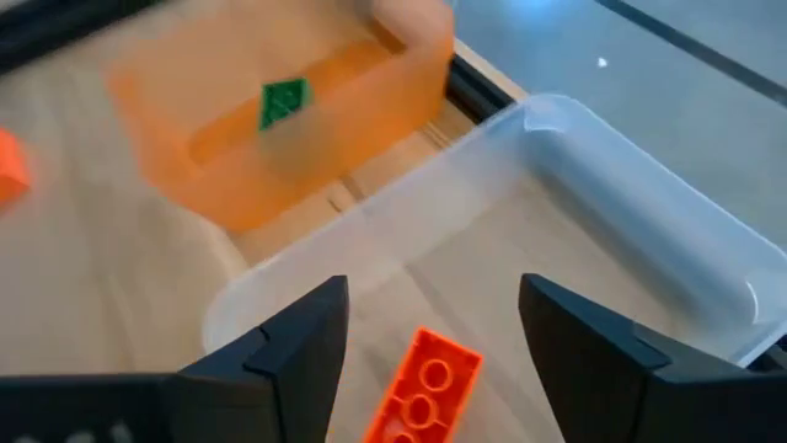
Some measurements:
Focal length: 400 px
Question: L/R offset to the red-orange block near (418, 388) from the tips? (Unit: centimetres)
Answer: 0.3 centimetres left.

Question: Work out how far the gripper fingertips are from the green block near (283, 101). (Unit: centimetres)
Answer: That's about 20.7 centimetres.

Question: How far ahead along the tool axis is the red-orange block near (418, 388) from the TCP? (Unit: centimetres)
Answer: Approx. 3.9 centimetres.

